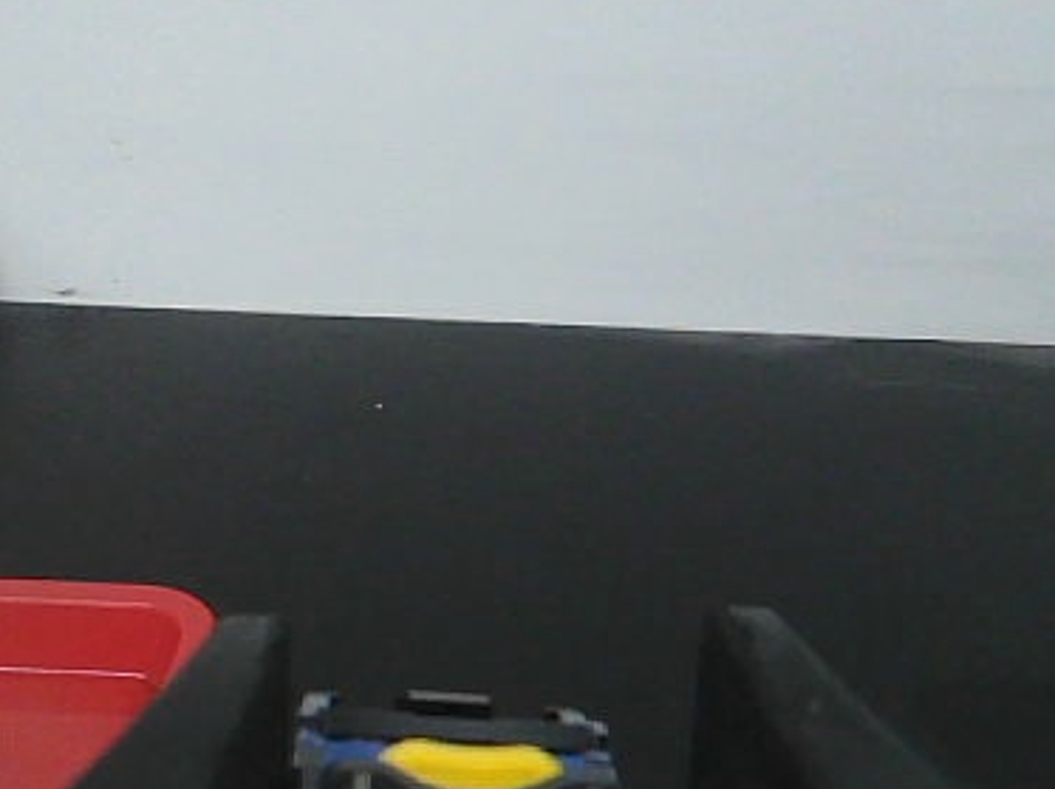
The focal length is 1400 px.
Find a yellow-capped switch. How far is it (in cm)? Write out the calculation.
Pixel: (459, 767)
Edge pixels: (382, 762), (560, 773)
Size in the image = sqrt((560 - 382)^2 + (773 - 762)^2) = 178 px
Real size: about 1.4 cm
Distance from the camera = focal length * real size / size in the image = 1400 * 1.4 / 178 = 11.0 cm
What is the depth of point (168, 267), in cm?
92.0
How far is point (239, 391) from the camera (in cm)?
82.0
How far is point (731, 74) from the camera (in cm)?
84.5
